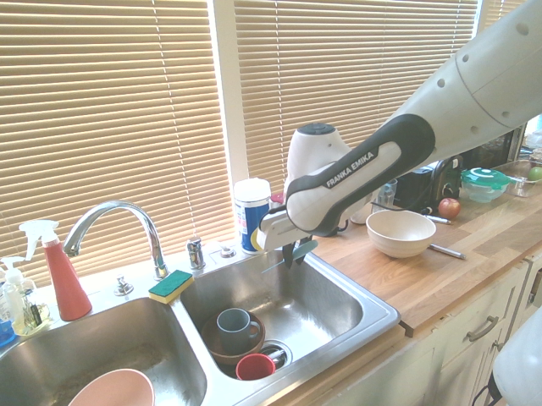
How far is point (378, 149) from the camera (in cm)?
42.3
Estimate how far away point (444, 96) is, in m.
0.39
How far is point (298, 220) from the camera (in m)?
0.53
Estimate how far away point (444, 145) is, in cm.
39.7
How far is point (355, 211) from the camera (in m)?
0.55
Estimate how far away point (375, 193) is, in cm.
58.2
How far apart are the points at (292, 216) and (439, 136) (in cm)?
24.2
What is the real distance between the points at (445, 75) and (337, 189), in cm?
18.9
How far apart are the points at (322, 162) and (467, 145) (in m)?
0.24
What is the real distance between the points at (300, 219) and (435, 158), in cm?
21.1
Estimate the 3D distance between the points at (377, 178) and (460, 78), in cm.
14.3
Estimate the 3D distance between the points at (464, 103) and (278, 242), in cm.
42.7
